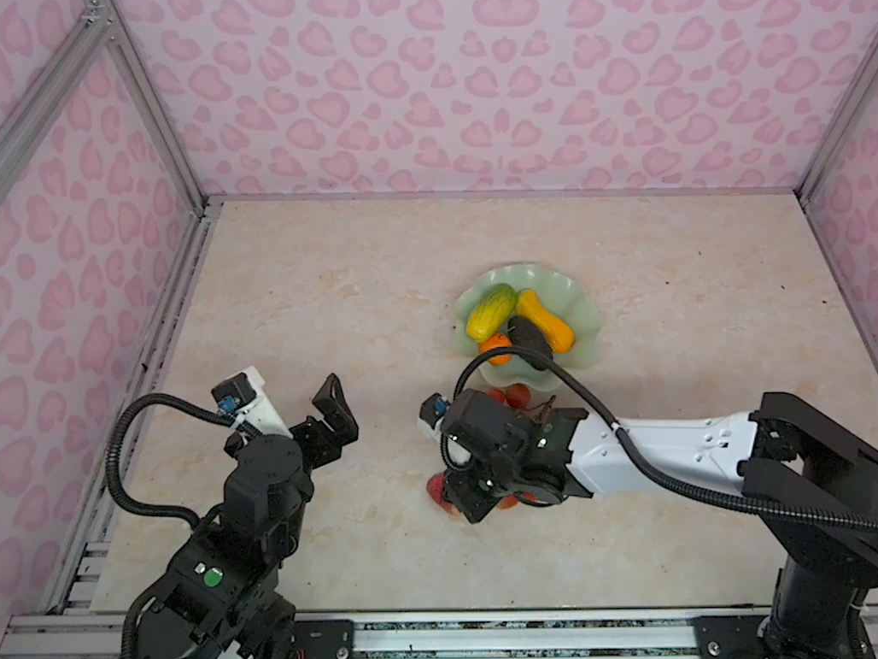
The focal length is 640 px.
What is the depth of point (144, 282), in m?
1.110
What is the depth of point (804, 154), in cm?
120.4
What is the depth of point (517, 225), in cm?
119.5
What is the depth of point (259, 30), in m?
1.005
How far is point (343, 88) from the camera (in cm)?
109.0
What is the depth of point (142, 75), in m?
1.039
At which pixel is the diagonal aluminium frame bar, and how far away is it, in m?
(4, 143), 0.747 m
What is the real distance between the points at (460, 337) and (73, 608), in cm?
60.8
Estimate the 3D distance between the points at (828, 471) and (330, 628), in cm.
58.8
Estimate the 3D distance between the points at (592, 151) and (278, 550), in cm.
85.7
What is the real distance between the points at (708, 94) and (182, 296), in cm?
98.1
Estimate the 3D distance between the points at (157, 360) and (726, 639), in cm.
90.1
